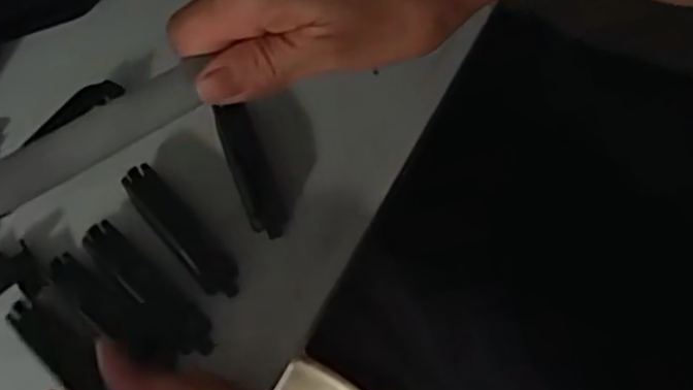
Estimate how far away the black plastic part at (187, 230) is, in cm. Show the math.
Opposite edges: (129, 169), (236, 294)
Real size ≈ 7.6 cm
Apparent size = √((236 − 129)² + (294 − 169)²) = 165 px
Focal length ≈ 780 px
Distance from the camera = focal length × real size ÷ apparent size = 780 × 7.6 ÷ 165 = 35.9 cm
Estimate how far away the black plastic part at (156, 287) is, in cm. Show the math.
Opposite edges: (89, 228), (211, 351)
Real size ≈ 7.8 cm
Apparent size = √((211 − 89)² + (351 − 228)²) = 173 px
Distance from the camera = focal length × real size ÷ apparent size = 780 × 7.8 ÷ 173 = 35.2 cm
